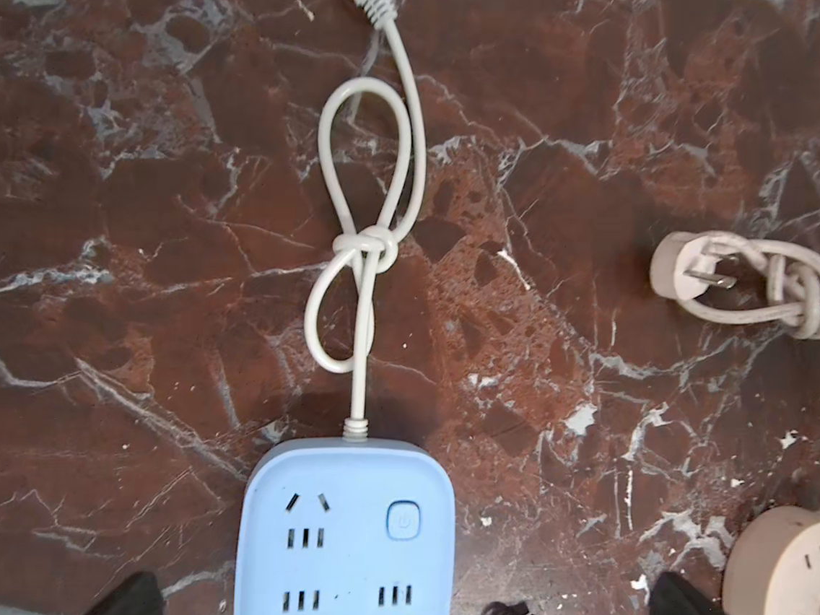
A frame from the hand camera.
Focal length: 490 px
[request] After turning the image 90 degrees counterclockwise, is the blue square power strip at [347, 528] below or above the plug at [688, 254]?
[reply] below
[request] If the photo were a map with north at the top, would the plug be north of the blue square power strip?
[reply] yes
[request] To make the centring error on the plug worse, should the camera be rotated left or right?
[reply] left
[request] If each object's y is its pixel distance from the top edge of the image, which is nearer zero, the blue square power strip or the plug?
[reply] the plug
